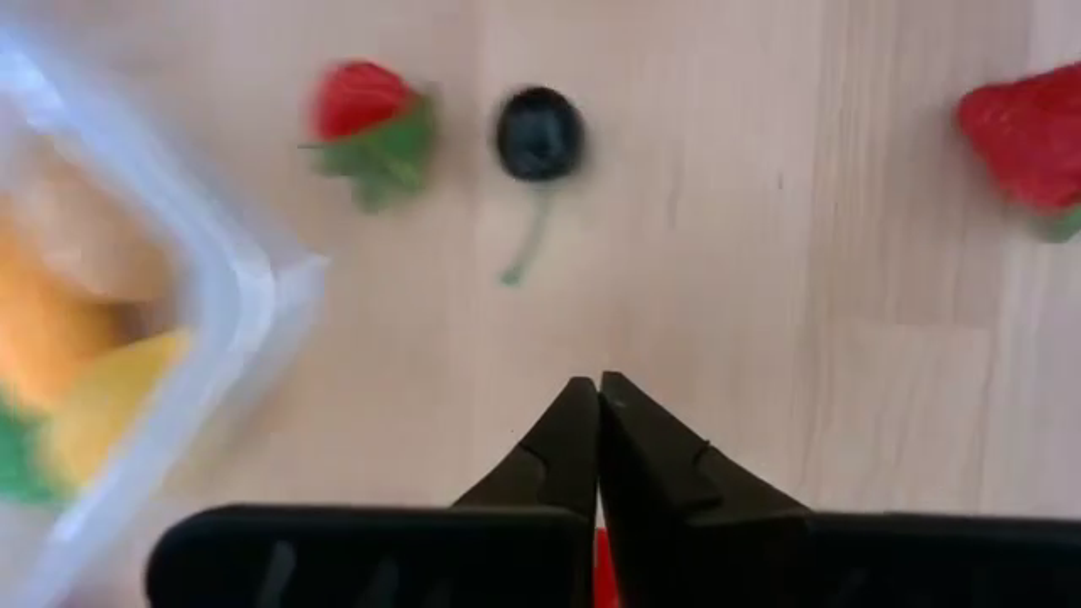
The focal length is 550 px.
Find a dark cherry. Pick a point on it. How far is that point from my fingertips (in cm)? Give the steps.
Where the fingertips would meet: pixel (596, 405), depth ≈ 11.0 cm
Dark cherry: pixel (537, 127), depth ≈ 14.0 cm
Forward = object depth - fingertip depth = 14.0 - 11.0 = 3.0 cm
Right of the fingertips ≈ -1.2 cm
Down from the fingertips ≈ -6.6 cm
Total distance = sqrt(forward^2 + right^2 + down^2) = sqrt(3.0^2 + (-1.2)^2 + (-6.6)^2) = 7.3 cm
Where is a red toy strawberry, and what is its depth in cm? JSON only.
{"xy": [1019, 117], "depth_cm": 12.2}
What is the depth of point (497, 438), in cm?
17.0
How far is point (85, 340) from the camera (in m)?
0.17
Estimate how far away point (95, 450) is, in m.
0.15
